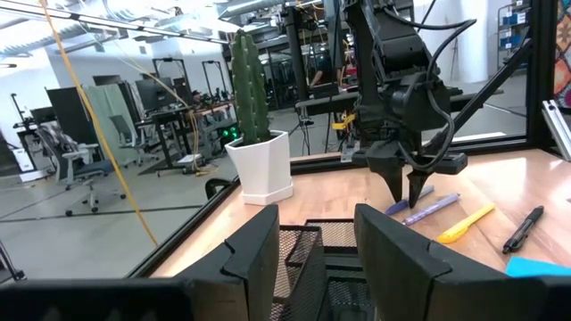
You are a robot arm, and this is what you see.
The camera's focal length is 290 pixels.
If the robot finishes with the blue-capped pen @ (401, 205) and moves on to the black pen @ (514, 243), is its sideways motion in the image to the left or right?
Right.
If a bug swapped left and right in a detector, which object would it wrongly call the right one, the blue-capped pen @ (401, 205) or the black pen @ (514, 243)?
The blue-capped pen.
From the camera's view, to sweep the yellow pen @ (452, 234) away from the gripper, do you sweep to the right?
Yes.
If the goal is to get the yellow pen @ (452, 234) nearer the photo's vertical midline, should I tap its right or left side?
Right.
